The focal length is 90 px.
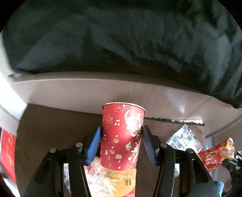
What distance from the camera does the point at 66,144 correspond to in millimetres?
131

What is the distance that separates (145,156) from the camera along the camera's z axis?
4.99 inches

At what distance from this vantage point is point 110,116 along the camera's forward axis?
0.104 m

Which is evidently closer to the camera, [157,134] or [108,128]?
[108,128]

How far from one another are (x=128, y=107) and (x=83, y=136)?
98mm

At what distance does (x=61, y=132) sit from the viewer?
143mm

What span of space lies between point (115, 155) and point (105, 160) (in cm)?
1.5

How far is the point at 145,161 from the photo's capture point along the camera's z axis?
0.400ft

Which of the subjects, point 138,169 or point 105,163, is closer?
point 105,163

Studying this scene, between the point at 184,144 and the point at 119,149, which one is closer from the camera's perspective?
the point at 119,149

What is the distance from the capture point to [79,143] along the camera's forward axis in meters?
0.073

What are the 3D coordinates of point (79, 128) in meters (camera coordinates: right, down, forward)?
(-0.074, 0.053, 0.148)

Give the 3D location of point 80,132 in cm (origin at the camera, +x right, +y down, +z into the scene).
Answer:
(-7.0, 5.8, 14.5)

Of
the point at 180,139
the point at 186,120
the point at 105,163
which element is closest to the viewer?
the point at 105,163

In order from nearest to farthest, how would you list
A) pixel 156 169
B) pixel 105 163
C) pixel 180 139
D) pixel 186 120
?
pixel 105 163, pixel 156 169, pixel 180 139, pixel 186 120

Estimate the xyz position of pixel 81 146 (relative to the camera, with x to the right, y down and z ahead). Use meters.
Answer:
(-0.036, 0.042, 0.070)

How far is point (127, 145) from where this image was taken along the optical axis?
9.3 cm

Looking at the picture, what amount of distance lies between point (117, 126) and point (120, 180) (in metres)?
0.089

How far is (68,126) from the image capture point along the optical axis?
0.151 meters

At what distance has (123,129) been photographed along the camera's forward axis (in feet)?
0.318

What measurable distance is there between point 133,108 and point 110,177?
10.9 centimetres

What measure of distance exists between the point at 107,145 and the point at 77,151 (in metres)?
0.041

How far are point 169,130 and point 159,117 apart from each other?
0.105ft
